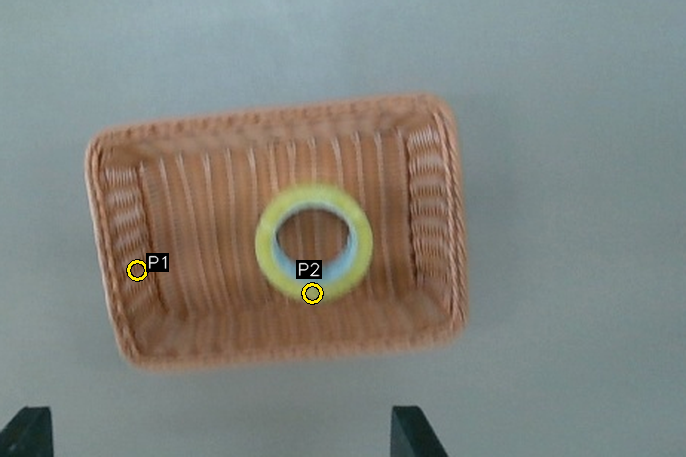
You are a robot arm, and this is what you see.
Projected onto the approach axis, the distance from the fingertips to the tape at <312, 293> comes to 39.3cm.
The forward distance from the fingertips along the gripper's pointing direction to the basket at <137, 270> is 41.5cm.
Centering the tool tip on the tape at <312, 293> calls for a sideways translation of 6.1cm to the right.
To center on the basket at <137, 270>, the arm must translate left.
